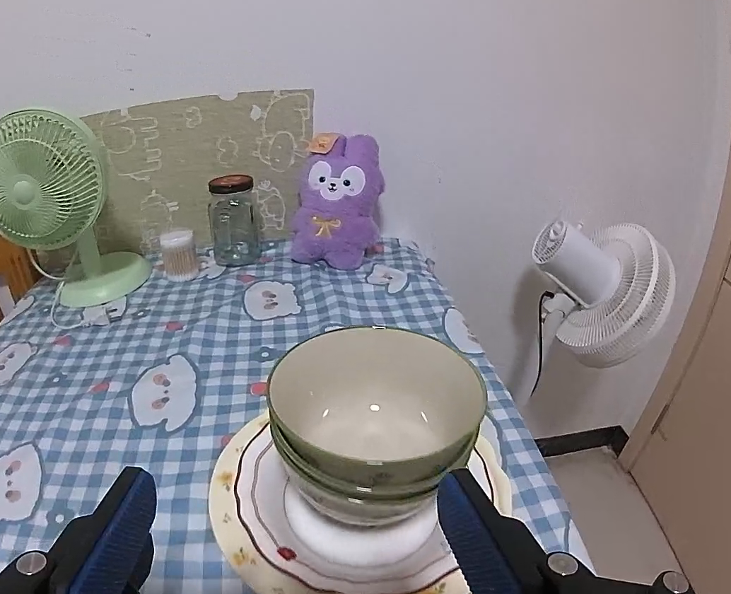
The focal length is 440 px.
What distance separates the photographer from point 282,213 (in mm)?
762

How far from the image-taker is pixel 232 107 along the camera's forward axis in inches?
25.89

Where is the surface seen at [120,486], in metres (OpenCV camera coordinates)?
(-0.060, 0.046, 0.088)

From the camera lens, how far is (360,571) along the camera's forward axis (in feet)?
0.750

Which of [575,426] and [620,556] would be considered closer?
[620,556]

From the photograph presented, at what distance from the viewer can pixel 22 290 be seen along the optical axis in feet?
2.180

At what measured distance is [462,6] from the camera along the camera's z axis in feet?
2.082

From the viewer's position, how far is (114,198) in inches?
26.70

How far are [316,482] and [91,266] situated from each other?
599mm

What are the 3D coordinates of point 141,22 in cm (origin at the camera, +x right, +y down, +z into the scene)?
(-33.8, -47.3, 54.5)

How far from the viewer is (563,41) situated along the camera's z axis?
68.2 cm

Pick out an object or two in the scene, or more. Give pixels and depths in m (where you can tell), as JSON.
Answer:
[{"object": "checked tablecloth", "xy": [130, 339], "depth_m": 0.496}, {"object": "green desk fan", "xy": [44, 199], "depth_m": 0.447}, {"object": "glass jar", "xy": [233, 220]}, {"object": "purple plush", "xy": [338, 199], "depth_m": 0.660}, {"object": "white fan", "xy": [611, 291], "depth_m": 0.701}, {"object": "cotton-swab tub", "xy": [178, 253], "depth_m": 0.620}]

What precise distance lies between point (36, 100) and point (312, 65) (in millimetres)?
490

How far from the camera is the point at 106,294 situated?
1.922 feet

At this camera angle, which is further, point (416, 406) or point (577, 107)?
point (577, 107)

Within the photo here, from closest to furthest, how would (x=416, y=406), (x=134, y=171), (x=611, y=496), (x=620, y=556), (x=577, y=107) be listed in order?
(x=416, y=406)
(x=134, y=171)
(x=577, y=107)
(x=620, y=556)
(x=611, y=496)

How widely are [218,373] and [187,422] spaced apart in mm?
81

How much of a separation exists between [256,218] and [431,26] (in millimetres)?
457
